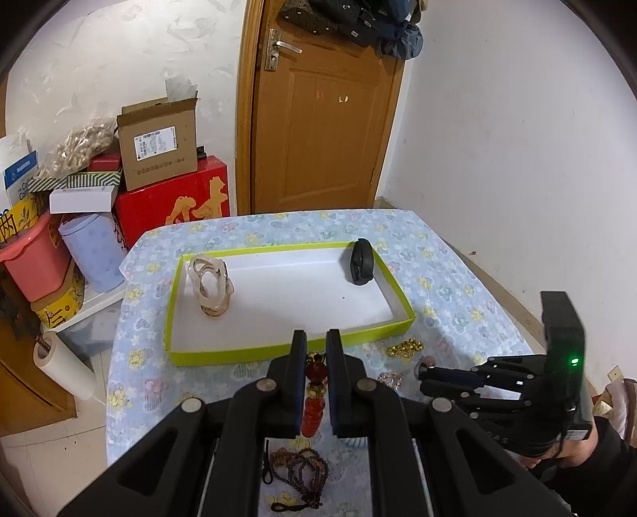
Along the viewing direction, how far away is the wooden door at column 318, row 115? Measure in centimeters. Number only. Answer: 92.1
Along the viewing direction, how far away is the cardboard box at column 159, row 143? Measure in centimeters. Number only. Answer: 53.2
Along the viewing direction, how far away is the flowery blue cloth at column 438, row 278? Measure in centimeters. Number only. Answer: 37.9
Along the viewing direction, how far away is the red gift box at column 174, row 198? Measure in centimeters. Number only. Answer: 66.3
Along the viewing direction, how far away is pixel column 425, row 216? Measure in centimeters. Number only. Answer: 136.5
